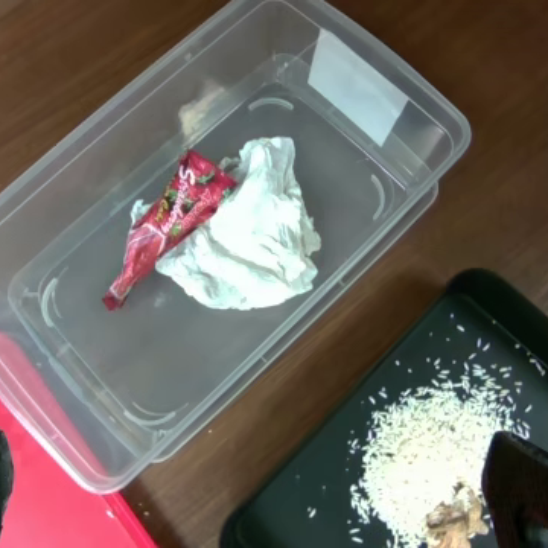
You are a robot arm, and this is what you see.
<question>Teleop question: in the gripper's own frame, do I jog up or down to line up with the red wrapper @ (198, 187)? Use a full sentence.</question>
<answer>To aim directly at the red wrapper @ (198, 187), the end effector must shift, in its own frame, down.</answer>
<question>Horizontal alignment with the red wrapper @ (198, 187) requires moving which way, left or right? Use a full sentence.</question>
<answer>To reach the red wrapper @ (198, 187), the hand has to go left.</answer>
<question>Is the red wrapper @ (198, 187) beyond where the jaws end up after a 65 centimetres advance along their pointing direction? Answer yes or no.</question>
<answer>No</answer>
